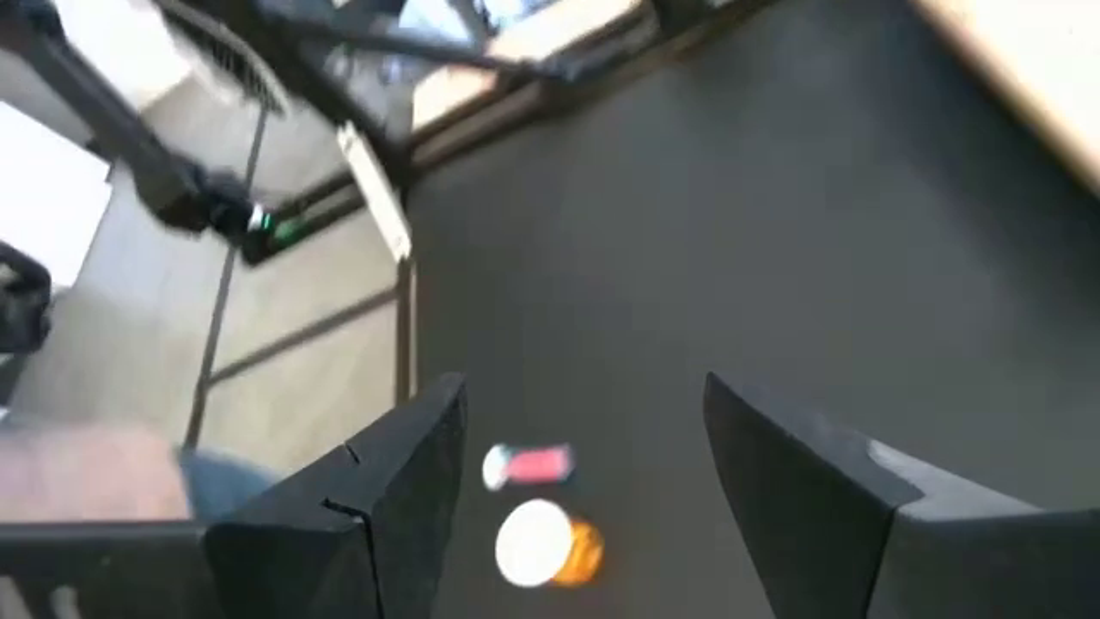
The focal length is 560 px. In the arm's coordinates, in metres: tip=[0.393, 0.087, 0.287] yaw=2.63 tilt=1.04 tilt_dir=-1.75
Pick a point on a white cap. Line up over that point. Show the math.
White cap: at (537, 530)
Where the gripper would land: (815, 582)
Gap right in the picture ~ -0.146 m
Gap up in the picture ~ 0.031 m
Picture right, in the arm's axes = (cos(yaw), sin(yaw)) = (cos(2.63), sin(2.63)) = (-0.872, 0.490)
Picture up, in the arm's axes = (-sin(yaw), cos(yaw)) = (-0.490, -0.872)
Move = gap right * picture right + gap up * picture up = -0.146 * (-0.872, 0.490) + 0.031 * (-0.490, -0.872) = (0.112, -0.099) m
New position = tip + move = (0.393, 0.087) + (0.112, -0.099) = (0.505, -0.012) m
Distance to move = sqrt(0.112**2 + (-0.099)**2) = 0.149 m
Lined up before the move (within 0.02 m)? 0.149 >= 0.02, so no
